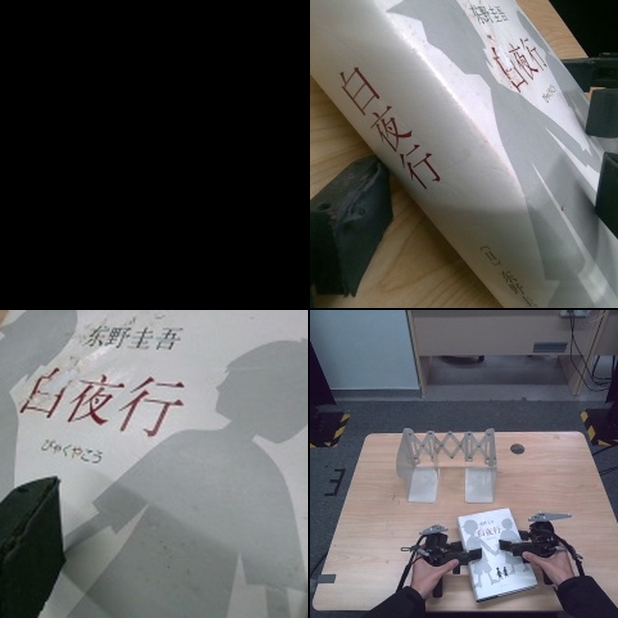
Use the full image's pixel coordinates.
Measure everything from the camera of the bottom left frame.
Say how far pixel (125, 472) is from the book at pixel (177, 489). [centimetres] 1.5 cm
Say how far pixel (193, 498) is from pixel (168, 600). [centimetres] 2.2 cm
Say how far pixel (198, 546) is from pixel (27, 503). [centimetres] 3.6 cm
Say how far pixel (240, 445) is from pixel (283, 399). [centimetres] 1.5 cm
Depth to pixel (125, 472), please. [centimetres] 9.7 cm
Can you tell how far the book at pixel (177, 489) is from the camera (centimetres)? 8.9 cm
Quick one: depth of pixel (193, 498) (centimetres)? 8.6 cm
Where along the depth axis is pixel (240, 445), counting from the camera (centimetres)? 8.8 cm
